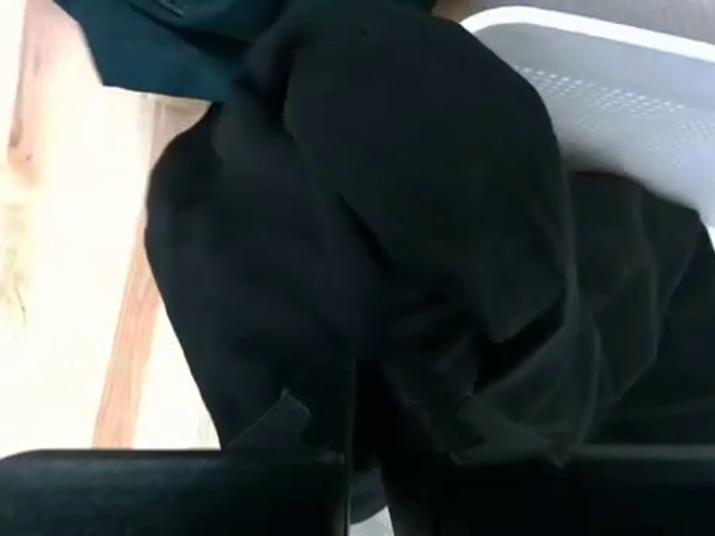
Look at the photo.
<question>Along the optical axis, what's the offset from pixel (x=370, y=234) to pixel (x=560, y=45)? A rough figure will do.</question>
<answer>~0.02m</answer>
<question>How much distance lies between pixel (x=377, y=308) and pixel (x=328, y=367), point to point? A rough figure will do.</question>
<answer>~0.03m</answer>
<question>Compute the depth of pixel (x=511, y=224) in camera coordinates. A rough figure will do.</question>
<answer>~0.12m</answer>
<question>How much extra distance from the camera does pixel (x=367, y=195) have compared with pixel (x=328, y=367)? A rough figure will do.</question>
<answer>~0.03m</answer>
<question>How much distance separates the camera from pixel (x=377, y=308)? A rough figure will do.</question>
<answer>~0.11m</answer>
